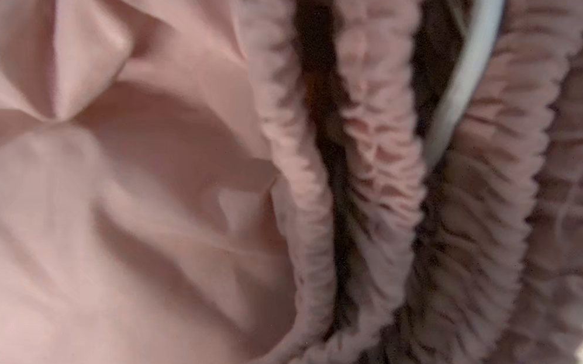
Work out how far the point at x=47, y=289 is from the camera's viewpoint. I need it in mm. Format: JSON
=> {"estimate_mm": 123}
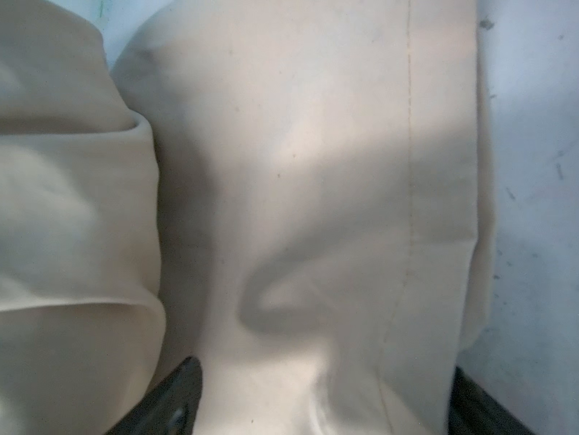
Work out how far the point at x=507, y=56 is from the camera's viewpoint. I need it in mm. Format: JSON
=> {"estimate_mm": 84}
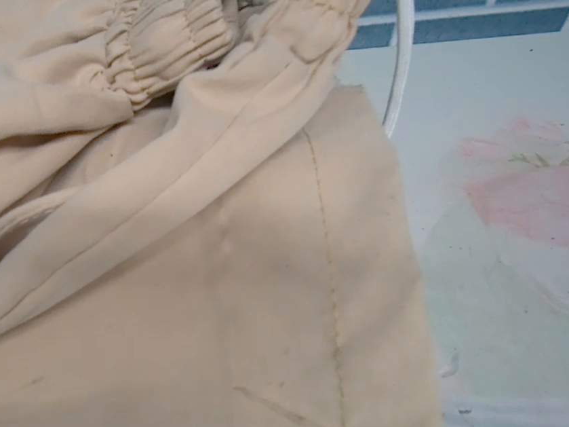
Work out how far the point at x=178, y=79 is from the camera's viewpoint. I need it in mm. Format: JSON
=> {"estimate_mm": 140}
